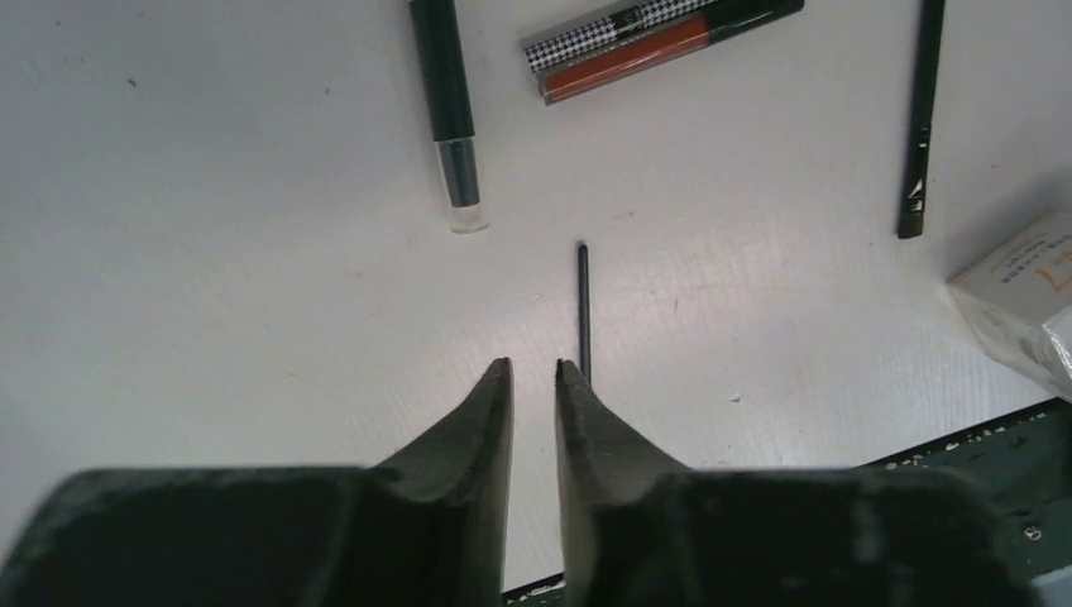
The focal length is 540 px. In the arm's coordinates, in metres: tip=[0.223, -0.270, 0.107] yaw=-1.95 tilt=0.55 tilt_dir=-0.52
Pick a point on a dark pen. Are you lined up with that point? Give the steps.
Dark pen: pixel (448, 51)
Spot straight below the gripper: (516, 271)
Gap right in the picture ≈ -0.023 m
Gap up in the picture ≈ 0.088 m
Picture right, in the arm's axes = (cos(yaw), sin(yaw)) = (cos(-1.95), sin(-1.95)) = (-0.370, -0.929)
Picture up, in the arm's axes = (-sin(yaw), cos(yaw)) = (0.929, -0.370)
Move = gap right · picture right + gap up · picture up = -0.023 · (-0.370, -0.929) + 0.088 · (0.929, -0.370) = (0.090, -0.011) m
Target = tip + move = (0.223, -0.270) + (0.090, -0.011) = (0.313, -0.281) m
Distance to move = √(0.090² + (-0.011)²) = 0.091 m
Lined up (within 0.02 m)? 0.091 ≥ 0.02, so no
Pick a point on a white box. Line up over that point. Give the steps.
White box: pixel (1014, 291)
Spot straight below the gripper: (516, 271)
Gap right in the picture ≈ 0.215 m
Gap up in the picture ≈ -0.008 m
Picture right, in the arm's axes = (cos(yaw), sin(yaw)) = (cos(-1.95), sin(-1.95)) = (-0.370, -0.929)
Picture up, in the arm's axes = (-sin(yaw), cos(yaw)) = (0.929, -0.370)
Move = gap right · picture right + gap up · picture up = 0.215 · (-0.370, -0.929) + (-0.008) · (0.929, -0.370) = (-0.087, -0.197) m
Target = tip + move = (0.223, -0.270) + (-0.087, -0.197) = (0.136, -0.467) m
Distance to move = √((-0.087)² + (-0.197)²) = 0.215 m
Lined up before moving (within 0.02 m)? 0.215 ≥ 0.02, so no
